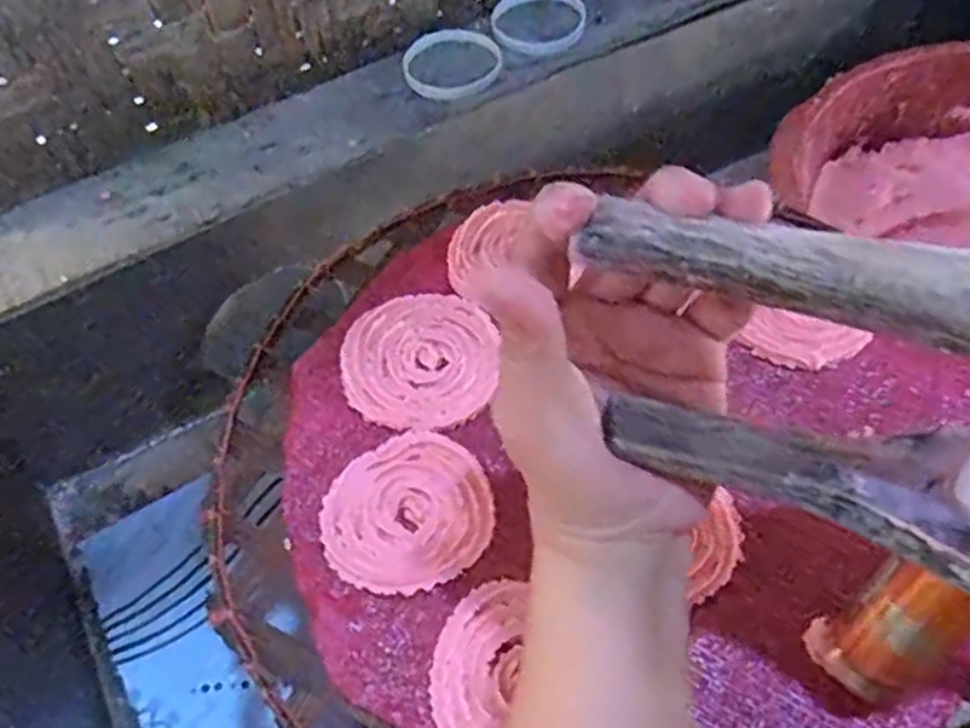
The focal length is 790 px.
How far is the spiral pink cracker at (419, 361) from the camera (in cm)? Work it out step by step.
Edges: (339, 361), (499, 361)
Physical size ≈ 8.6 cm
Apparent size = 499 − 339 = 160 px
Depth = focal length × physical size / apparent size = 790 × 8.6 / 160 = 42.5 cm
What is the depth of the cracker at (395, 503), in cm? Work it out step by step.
Edges: (318, 514), (495, 514)
Physical size ≈ 8.4 cm
Apparent size = 495 − 318 = 177 px
Depth = focal length × physical size / apparent size = 790 × 8.4 / 177 = 37.5 cm
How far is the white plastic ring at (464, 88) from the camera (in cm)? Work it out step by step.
Edges: (401, 65), (503, 65)
Physical size ≈ 9.2 cm
Apparent size = 503 − 401 = 102 px
Depth = focal length × physical size / apparent size = 790 × 9.2 / 102 = 71.3 cm
